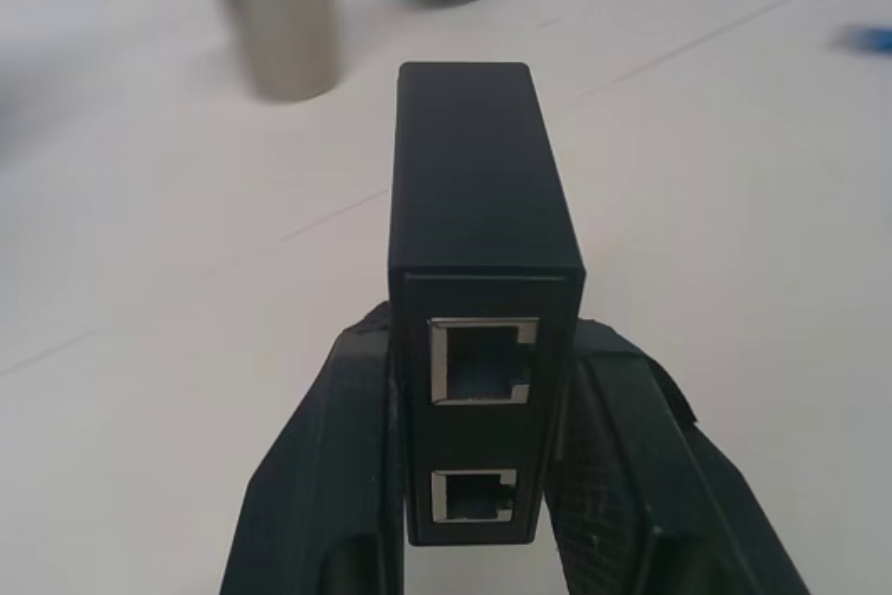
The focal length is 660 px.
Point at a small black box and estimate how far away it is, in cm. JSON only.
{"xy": [476, 286], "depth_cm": 7.0}
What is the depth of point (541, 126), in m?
0.089
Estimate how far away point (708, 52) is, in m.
0.321
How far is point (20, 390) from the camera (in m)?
0.202
